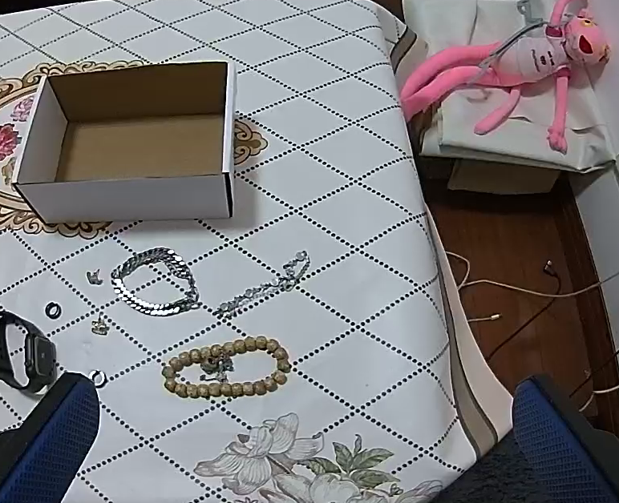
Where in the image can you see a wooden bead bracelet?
(228, 369)

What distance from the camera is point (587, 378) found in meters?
0.850

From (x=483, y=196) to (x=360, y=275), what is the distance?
0.668m

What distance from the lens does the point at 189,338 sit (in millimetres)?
384

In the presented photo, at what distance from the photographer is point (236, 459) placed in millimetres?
349

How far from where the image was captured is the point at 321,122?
480mm

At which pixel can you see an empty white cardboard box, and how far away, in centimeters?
(130, 145), 44.9 centimeters

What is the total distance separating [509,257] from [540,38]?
44.1cm

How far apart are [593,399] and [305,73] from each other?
31.78 inches

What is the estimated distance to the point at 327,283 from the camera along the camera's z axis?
41.4 centimetres

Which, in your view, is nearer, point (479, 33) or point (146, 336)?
point (146, 336)

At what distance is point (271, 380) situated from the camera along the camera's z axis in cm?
37.2

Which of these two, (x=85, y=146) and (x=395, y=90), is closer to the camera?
(x=85, y=146)

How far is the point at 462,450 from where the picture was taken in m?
0.367

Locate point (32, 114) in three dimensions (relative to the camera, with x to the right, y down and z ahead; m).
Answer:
(-0.243, -0.119, 0.373)

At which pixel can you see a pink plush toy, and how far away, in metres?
(527, 65), 0.822 metres

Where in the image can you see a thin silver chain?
[264, 285]

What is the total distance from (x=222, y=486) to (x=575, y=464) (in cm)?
31.6

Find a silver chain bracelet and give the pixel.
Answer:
(155, 283)

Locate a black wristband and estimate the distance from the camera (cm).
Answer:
(22, 353), 36.2 cm

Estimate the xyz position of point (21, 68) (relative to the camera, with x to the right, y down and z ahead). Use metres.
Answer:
(-0.341, -0.214, 0.484)

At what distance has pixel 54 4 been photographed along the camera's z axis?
3.788 feet

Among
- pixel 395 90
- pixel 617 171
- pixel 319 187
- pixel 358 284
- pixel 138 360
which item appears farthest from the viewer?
pixel 617 171
